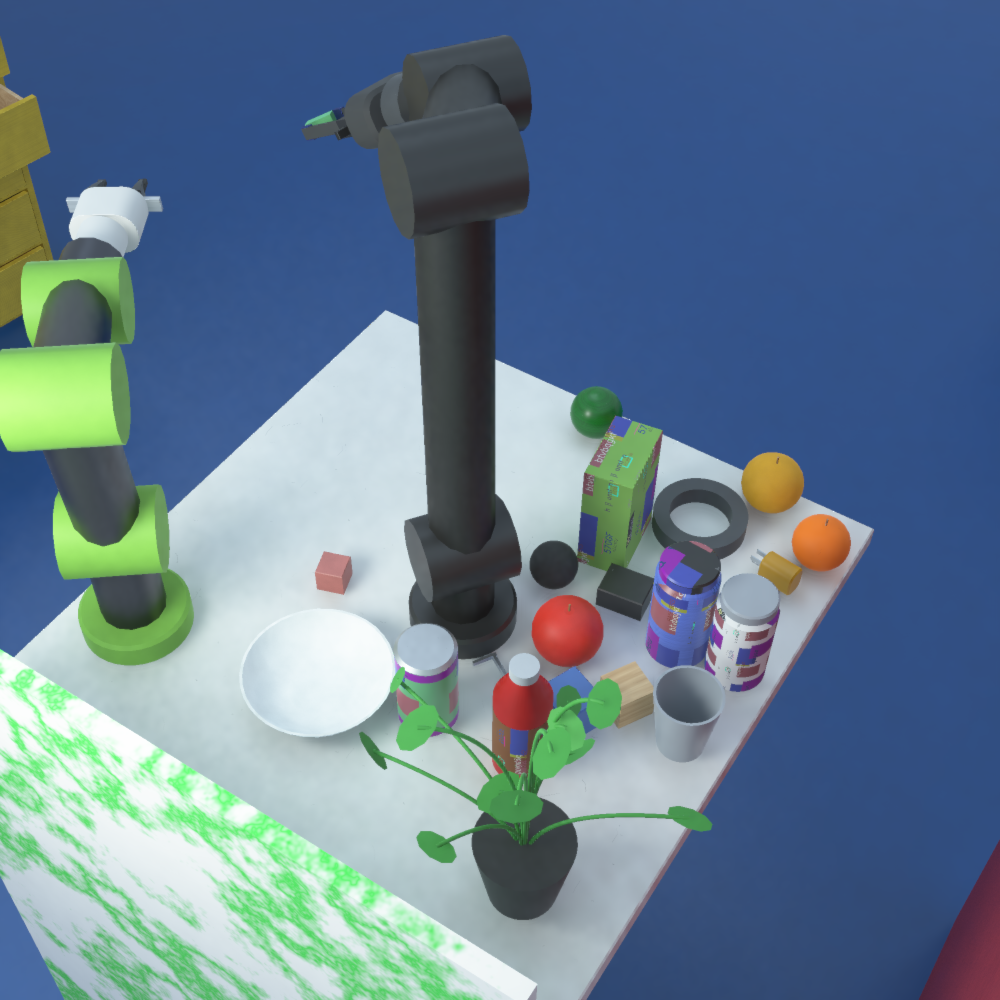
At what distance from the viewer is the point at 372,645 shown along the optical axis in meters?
1.595

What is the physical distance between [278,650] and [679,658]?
0.443 meters

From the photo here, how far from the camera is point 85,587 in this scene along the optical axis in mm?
2613

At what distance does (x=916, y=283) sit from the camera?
3.214 m

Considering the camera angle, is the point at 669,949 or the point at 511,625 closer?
the point at 511,625

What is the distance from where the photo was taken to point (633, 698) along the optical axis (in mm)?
1531

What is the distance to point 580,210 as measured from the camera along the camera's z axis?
11.075ft

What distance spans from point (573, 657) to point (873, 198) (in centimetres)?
220.6

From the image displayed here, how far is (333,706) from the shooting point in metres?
1.567

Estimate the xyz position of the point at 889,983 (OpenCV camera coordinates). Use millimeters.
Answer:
(576, 715, 2137)

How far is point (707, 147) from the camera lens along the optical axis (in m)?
3.551

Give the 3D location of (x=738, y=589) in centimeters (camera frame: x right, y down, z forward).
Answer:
(25.0, 9.4, 151.4)

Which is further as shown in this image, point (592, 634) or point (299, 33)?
point (299, 33)

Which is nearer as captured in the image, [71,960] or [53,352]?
[53,352]

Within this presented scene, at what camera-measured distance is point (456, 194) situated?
3.856ft

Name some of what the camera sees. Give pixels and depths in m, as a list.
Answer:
- plug [778,571]: 1.663 m
- cup [686,705]: 1.542 m

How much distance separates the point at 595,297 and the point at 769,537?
1.513 metres

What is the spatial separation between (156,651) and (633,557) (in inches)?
22.07
